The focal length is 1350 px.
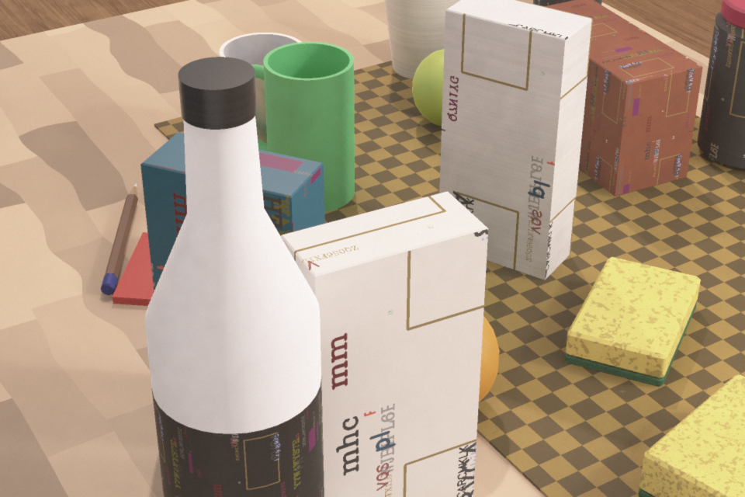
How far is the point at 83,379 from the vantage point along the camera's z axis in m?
0.850

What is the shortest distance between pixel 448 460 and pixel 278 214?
0.159 meters

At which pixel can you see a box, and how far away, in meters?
[515,125], 0.893 meters

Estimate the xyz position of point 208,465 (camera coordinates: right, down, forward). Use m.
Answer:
(-0.071, 0.094, 0.590)

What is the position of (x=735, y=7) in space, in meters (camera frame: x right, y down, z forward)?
(0.271, -0.180, 1.012)

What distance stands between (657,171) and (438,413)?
1.365 ft

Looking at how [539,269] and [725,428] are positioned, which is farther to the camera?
[539,269]

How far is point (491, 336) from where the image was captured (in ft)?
2.614

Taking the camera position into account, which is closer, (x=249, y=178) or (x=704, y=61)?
(x=249, y=178)

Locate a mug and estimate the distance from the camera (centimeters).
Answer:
(313, 111), 96.9 centimeters

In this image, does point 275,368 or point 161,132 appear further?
point 161,132

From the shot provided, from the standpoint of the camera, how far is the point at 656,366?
0.833m

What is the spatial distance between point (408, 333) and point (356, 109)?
0.523 meters

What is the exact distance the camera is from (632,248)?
0.976m

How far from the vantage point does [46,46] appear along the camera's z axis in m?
1.273

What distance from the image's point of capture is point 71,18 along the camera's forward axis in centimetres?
362.5

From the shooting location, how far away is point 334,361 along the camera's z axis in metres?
0.648

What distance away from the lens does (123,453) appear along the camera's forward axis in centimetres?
79.2

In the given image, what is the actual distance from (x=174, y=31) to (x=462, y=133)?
1.560 feet
